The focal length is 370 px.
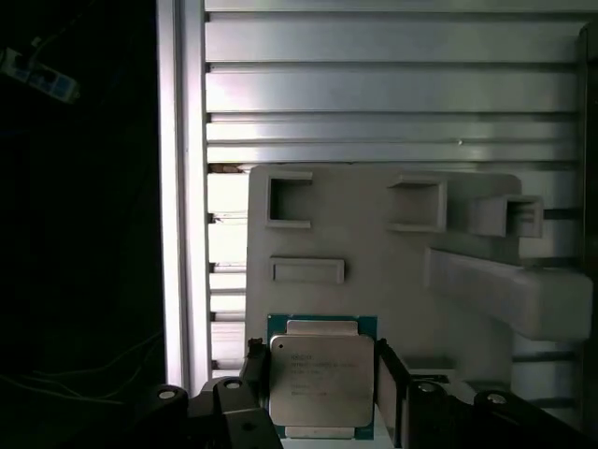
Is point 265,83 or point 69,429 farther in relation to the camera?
point 69,429

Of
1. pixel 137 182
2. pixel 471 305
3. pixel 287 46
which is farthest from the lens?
pixel 137 182

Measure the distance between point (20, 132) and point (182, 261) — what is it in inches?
44.19

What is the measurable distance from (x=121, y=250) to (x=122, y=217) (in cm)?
9.9

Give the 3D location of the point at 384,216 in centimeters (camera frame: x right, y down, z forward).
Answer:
(6.9, -1.2, 29.2)

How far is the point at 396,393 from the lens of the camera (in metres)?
0.118

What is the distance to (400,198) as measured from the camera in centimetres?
29.1

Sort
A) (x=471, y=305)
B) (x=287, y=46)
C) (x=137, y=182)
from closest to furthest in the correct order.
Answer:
(x=471, y=305) → (x=287, y=46) → (x=137, y=182)

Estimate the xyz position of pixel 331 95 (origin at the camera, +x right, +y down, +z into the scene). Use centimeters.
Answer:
(2.7, -10.8, 29.4)

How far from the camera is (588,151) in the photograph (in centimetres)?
28.2

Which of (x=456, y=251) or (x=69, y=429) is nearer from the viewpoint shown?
(x=456, y=251)

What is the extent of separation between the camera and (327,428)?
15.0 cm

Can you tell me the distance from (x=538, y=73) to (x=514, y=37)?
35mm

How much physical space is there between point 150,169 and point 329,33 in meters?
0.935

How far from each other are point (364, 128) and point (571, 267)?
206 millimetres

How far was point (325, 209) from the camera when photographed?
0.292 metres

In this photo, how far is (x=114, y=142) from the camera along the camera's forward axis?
3.600ft

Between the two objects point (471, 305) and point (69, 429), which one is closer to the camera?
point (471, 305)

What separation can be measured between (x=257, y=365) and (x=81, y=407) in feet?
4.284

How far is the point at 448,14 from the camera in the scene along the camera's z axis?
29.3 centimetres

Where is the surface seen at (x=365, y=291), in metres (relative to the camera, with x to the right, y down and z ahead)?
(0.054, 0.047, 0.294)

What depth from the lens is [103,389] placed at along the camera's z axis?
3.735 ft

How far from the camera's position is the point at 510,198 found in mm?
256
